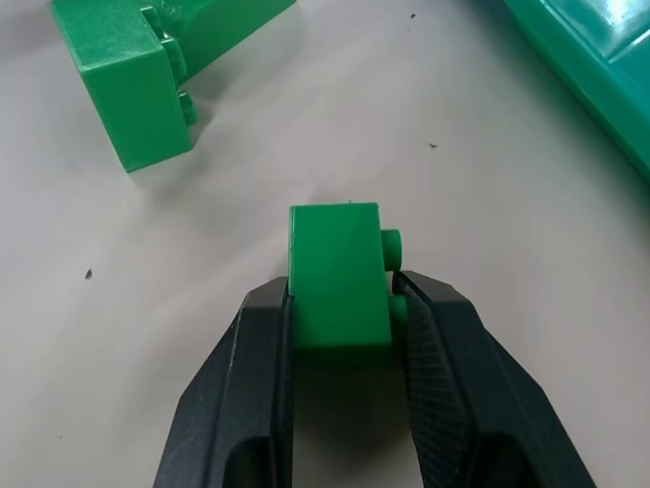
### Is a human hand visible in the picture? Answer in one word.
No

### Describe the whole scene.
A black gripper holds a green toy block with round studs above a pale surface. More green block pieces lie at the upper left, and part of a shiny green plastic object shows at the upper right. A few tiny dark specks are scattered on the surface.

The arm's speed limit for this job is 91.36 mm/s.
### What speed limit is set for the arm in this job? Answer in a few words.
91.36 mm/s

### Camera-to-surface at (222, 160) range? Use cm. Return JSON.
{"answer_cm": 13.3}

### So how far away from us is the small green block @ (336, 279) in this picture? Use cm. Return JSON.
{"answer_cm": 8.7}

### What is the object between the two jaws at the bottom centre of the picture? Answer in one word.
Block

